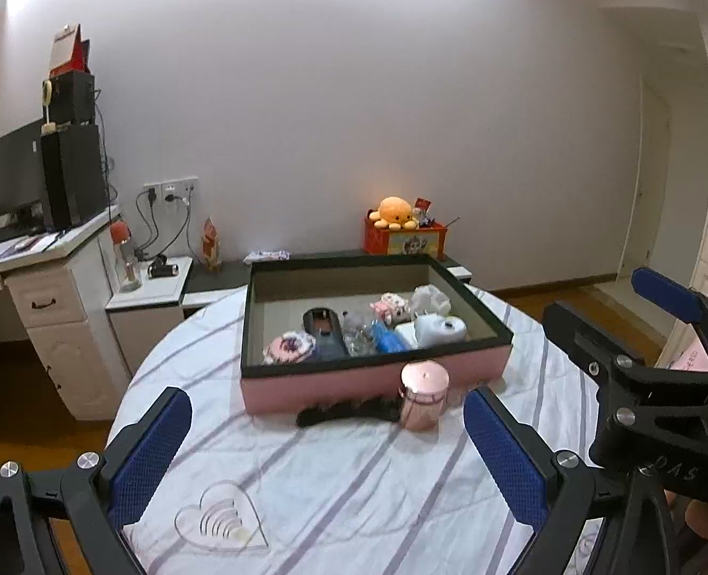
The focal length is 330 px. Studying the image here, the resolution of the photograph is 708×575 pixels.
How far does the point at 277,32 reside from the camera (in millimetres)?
1016

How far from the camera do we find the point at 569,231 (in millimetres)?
2021

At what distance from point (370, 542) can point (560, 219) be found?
236.0 cm

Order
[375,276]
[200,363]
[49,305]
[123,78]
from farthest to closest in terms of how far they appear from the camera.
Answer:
[123,78] > [49,305] > [375,276] > [200,363]

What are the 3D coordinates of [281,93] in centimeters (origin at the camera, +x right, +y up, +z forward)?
(-27.9, 78.9, 114.8)

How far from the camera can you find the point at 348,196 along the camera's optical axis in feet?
4.744

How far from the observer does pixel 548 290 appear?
2191 millimetres

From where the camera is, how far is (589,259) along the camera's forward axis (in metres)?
2.251

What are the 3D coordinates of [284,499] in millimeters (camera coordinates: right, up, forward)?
(-49, -159, 206)

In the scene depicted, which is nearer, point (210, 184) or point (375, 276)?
point (375, 276)

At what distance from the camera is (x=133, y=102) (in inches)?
37.36

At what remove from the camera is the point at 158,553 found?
141 mm

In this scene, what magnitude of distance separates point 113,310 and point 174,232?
45.3 centimetres

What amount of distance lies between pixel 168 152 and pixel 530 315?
215.1 cm

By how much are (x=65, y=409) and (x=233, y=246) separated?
109.2cm

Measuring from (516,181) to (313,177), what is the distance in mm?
1186

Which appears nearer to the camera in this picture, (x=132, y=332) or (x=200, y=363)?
(x=200, y=363)

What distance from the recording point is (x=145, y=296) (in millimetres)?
1000

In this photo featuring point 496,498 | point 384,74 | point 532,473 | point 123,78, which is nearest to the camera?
point 532,473

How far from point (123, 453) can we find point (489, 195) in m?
1.892

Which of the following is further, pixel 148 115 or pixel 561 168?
pixel 561 168

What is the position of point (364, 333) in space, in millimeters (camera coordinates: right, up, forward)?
(13, -55, 394)

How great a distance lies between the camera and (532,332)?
424 millimetres
